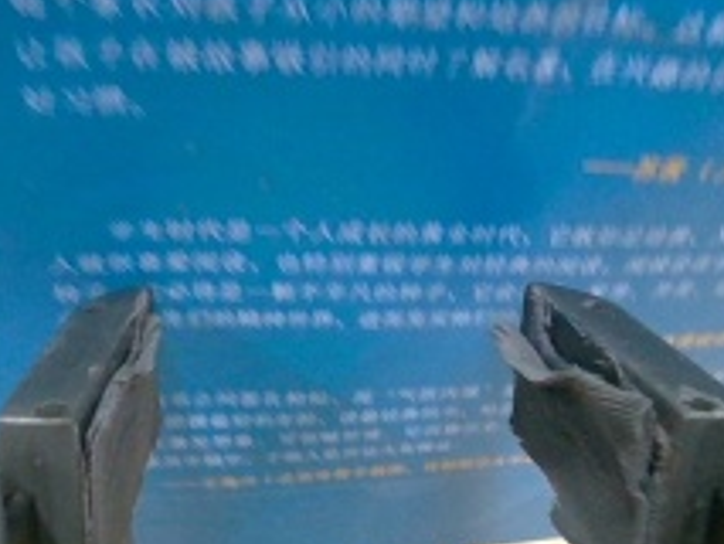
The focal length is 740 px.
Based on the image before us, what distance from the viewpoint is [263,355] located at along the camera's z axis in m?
0.12

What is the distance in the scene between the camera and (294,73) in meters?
0.09

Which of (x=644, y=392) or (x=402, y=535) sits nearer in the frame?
(x=644, y=392)

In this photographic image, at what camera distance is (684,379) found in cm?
7.7

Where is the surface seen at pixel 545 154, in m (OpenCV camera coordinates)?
(0.025, -0.016, 0.106)

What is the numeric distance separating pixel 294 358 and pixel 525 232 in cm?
4.3

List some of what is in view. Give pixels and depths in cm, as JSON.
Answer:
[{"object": "flat back cover", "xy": [406, 134], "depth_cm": 9.8}]

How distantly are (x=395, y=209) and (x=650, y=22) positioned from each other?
1.53 inches

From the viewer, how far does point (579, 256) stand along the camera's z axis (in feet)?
0.34

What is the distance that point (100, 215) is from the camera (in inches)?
3.78

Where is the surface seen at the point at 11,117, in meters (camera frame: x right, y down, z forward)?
(-0.042, -0.018, 0.084)

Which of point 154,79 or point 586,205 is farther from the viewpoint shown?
point 586,205

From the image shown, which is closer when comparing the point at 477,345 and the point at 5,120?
the point at 5,120

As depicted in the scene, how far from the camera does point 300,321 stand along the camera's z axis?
118mm

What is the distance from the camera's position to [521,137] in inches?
4.04

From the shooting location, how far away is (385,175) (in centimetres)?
10.2

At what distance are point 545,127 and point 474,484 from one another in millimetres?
92
